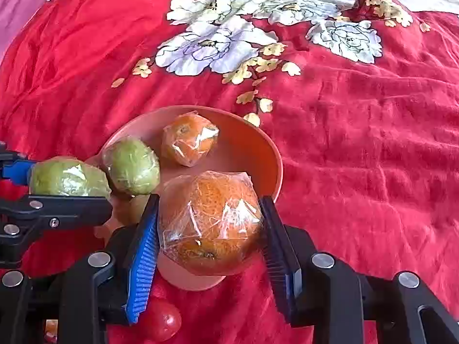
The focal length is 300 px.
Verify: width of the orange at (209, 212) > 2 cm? yes
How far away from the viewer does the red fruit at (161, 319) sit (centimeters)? 14.2 cm
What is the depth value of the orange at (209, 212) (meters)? 0.095 m
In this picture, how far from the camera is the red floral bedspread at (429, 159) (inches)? 7.3 in
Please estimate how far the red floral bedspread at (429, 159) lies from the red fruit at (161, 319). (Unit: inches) 8.7 in
